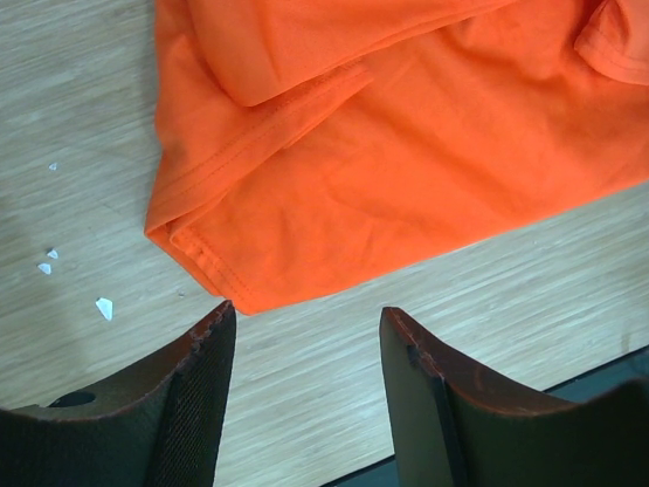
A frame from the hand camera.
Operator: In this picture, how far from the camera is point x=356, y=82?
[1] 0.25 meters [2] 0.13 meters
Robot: [1] 0.25 meters
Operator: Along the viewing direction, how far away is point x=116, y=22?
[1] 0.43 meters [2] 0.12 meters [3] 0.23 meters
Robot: [3] 0.23 meters
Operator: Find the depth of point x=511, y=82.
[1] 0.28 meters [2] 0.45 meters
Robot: [1] 0.28 meters
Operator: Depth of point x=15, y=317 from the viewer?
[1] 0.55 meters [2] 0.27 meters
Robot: [2] 0.27 meters
